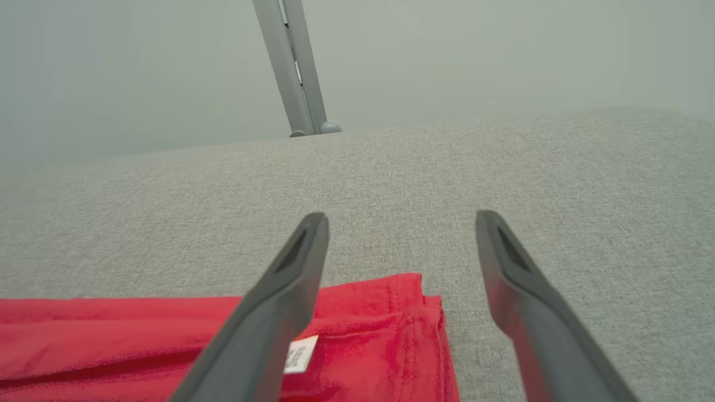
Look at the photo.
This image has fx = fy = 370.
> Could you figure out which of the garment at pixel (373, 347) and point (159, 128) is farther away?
point (159, 128)
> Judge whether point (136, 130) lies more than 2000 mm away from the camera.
no
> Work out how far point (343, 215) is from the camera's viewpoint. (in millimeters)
roughly 263 mm
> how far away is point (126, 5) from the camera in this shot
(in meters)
roughly 0.605 m
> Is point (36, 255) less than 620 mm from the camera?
yes
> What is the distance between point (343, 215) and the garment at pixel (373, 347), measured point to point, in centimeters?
roughly 11.6 cm
